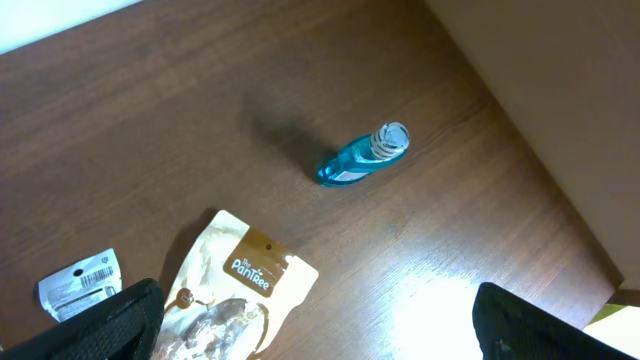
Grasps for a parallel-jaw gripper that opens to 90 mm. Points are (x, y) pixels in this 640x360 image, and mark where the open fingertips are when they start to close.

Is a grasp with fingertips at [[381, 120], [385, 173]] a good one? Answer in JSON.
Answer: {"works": true}

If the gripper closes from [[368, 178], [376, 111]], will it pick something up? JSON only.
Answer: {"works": true}

